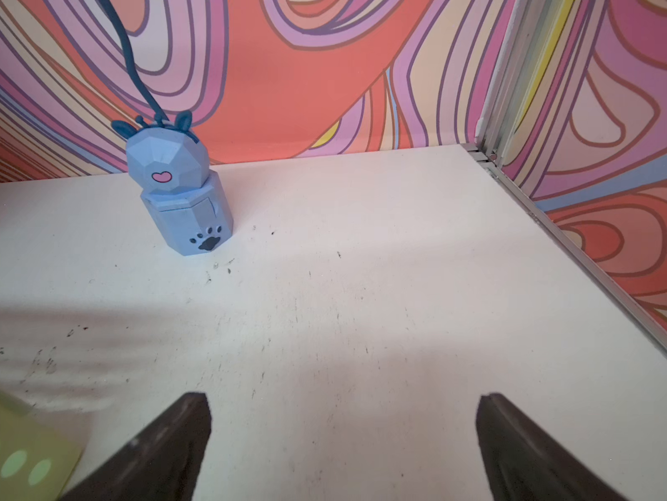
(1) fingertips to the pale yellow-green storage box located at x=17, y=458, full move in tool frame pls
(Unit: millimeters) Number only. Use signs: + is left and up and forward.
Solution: (146, -43, 8)
